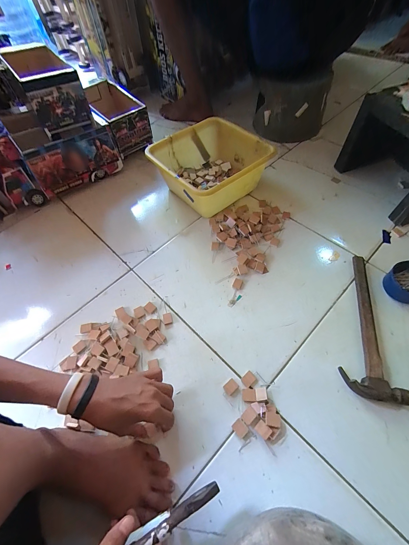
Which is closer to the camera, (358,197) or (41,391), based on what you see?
(41,391)

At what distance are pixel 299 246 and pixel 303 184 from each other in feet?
0.80

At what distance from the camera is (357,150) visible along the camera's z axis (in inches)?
27.77

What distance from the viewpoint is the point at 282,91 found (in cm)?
75.9

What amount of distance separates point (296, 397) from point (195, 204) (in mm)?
483

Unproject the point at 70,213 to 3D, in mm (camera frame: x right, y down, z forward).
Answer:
(-395, -175, 715)

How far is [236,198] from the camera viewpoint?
2.214 ft

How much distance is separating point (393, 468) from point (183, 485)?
0.33 m

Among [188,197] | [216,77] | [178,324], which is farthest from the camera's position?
[216,77]

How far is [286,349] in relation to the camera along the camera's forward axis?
18.78 inches

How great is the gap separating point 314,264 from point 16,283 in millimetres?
734

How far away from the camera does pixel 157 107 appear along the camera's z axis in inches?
45.84

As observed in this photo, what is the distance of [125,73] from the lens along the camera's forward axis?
1.01 meters

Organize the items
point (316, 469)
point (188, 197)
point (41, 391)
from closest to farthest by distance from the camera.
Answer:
point (41, 391), point (316, 469), point (188, 197)

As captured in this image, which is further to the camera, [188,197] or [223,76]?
[223,76]

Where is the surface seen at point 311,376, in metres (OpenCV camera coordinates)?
(0.198, 0.193, 0.448)

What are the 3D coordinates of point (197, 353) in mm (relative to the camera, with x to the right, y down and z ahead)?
(-14, 161, 482)

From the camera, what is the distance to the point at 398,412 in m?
0.41

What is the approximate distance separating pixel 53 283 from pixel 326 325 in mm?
634

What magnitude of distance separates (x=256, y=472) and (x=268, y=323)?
250mm

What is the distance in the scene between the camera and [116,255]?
620 millimetres

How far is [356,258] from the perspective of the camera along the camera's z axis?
56.0 centimetres

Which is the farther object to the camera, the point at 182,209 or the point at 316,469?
the point at 182,209
